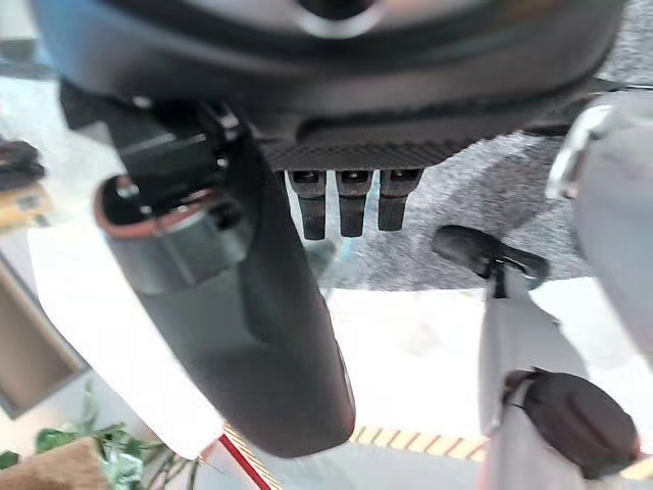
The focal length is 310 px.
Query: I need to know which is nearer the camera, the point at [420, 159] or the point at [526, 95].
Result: point at [526, 95]
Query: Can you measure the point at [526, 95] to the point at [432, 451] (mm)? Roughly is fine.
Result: 1107
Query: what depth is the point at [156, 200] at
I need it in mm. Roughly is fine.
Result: 62
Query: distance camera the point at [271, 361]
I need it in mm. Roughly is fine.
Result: 81
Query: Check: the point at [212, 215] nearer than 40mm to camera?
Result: No
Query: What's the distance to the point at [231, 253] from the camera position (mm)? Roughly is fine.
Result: 65
